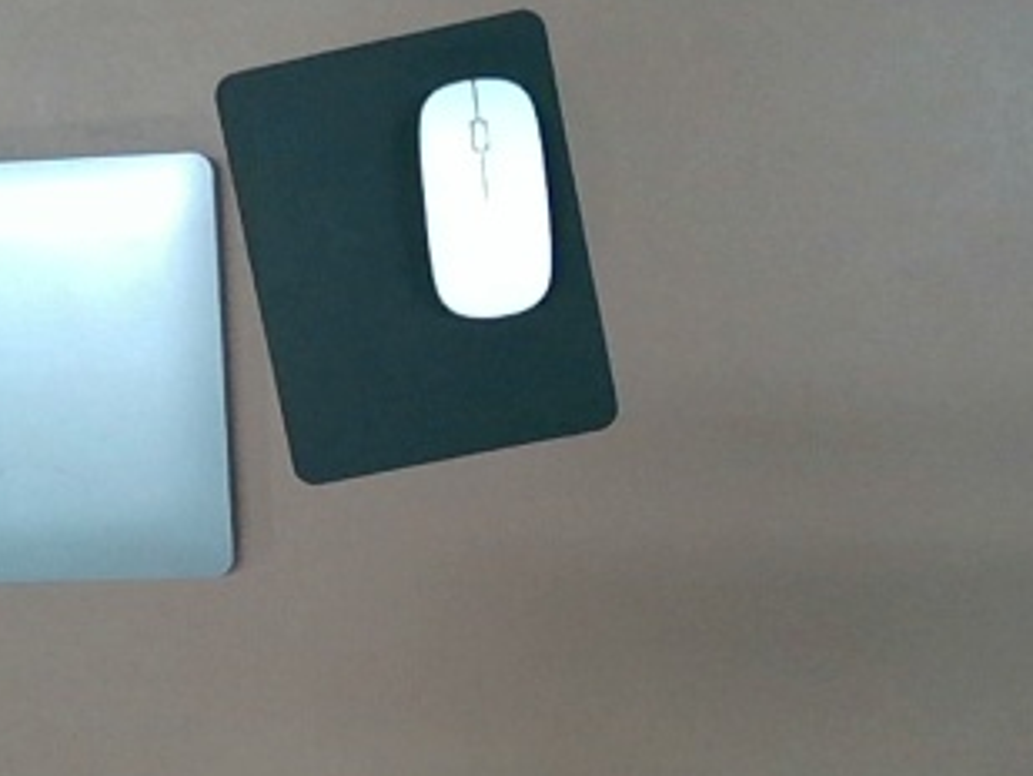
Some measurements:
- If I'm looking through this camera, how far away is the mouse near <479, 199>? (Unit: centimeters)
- 61.1 centimeters
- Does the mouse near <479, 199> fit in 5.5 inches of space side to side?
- yes
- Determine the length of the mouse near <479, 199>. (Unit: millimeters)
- 114 millimeters
